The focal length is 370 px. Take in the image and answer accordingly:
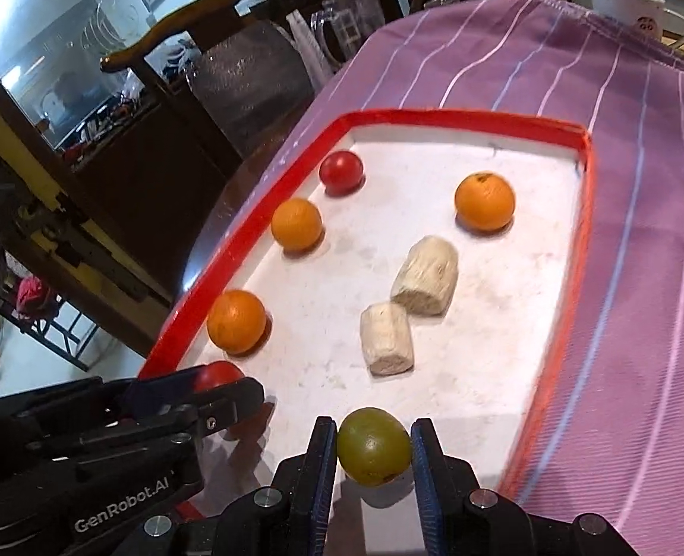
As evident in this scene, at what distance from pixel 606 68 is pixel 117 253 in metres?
1.28

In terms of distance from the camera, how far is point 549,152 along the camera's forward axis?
0.710ft

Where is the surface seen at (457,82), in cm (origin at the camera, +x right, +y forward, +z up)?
(9.9, 28.8, 18.2)

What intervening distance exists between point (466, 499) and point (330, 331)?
13.2 centimetres

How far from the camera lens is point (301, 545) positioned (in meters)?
0.06

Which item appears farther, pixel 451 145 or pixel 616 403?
pixel 451 145

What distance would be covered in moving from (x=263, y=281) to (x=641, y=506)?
0.807 feet

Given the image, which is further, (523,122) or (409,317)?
(523,122)

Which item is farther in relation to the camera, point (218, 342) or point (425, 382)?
point (218, 342)

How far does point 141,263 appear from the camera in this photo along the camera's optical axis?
109.6 cm

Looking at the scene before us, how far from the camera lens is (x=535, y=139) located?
218 millimetres

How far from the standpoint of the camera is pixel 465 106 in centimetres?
27.5

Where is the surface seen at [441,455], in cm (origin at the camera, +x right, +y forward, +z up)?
(2.7, 8.9, -4.8)

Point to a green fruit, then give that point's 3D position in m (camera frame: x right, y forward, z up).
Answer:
[374, 446], at (0.010, 0.107, -0.053)

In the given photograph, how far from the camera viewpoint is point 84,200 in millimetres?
877

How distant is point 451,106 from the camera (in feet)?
0.92

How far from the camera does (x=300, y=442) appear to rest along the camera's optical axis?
0.16 m

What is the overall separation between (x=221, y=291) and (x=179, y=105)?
49.8 cm
